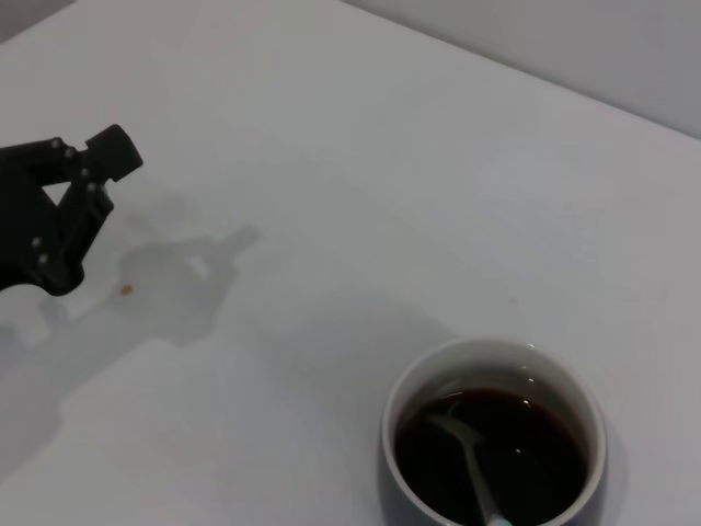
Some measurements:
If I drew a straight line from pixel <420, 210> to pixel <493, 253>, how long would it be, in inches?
2.2 inches

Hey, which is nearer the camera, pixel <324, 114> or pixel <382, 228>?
pixel <382, 228>

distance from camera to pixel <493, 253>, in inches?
15.4 inches

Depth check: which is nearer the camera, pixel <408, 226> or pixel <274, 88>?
pixel <408, 226>

